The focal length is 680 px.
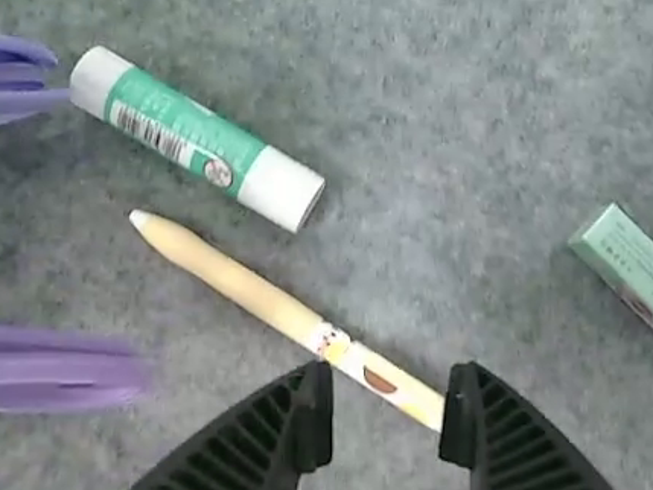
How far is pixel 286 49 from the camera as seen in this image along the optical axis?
0.242 m

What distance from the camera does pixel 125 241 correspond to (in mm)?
233

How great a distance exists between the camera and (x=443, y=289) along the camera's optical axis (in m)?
0.230

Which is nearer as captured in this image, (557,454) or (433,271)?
(557,454)

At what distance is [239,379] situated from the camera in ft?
0.742

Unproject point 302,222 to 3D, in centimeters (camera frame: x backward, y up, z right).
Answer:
(-22.5, 0.7, -0.8)

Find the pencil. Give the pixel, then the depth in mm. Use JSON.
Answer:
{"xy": [277, 311], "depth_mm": 224}

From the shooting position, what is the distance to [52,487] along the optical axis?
0.221 meters

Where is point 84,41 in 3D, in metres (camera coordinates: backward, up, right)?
(-0.242, 0.068, -0.080)

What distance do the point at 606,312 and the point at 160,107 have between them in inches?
6.37

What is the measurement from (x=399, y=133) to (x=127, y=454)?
13.8cm

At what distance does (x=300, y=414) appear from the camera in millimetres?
115

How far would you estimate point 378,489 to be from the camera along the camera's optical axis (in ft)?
0.723

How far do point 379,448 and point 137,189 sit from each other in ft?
0.384

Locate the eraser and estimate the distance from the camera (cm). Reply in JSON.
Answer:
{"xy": [649, 285], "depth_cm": 21.9}

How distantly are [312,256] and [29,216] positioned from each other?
3.62 inches

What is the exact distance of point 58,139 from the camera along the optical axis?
23.7 cm

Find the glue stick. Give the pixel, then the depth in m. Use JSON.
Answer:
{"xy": [192, 137], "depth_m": 0.220}

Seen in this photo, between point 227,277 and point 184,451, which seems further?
point 227,277
